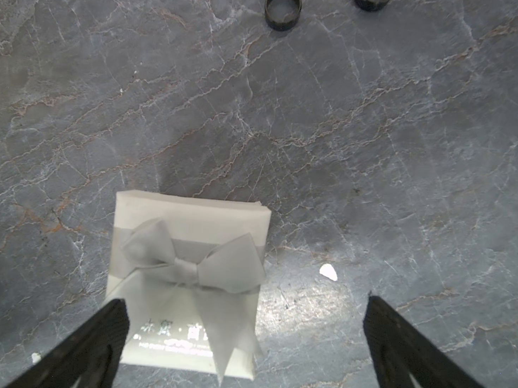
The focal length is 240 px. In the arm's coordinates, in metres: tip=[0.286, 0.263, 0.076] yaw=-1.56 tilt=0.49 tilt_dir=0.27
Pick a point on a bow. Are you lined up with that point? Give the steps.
Bow: at (228, 272)
Going straight down, the gripper lands at: (246, 296)
Gap right in the image ~ -0.008 m
Gap up in the image ~ 0.012 m
Image right, in the arm's axes = (cos(yaw), sin(yaw)) = (cos(-1.56), sin(-1.56)) = (0.011, -1.000)
Image up, in the arm's axes = (-sin(yaw), cos(yaw)) = (1.000, 0.011)
Move = gap right * image right + gap up * image up = -0.008 * (0.011, -1.000) + 0.012 * (1.000, 0.011) = (0.012, 0.008) m
New position = tip + move = (0.286, 0.263) + (0.012, 0.008) = (0.298, 0.271) m
Length of the move = sqrt(0.012**2 + 0.008**2) = 0.014 m
Lined up (within 0.02 m)? 0.014 < 0.02, so yes
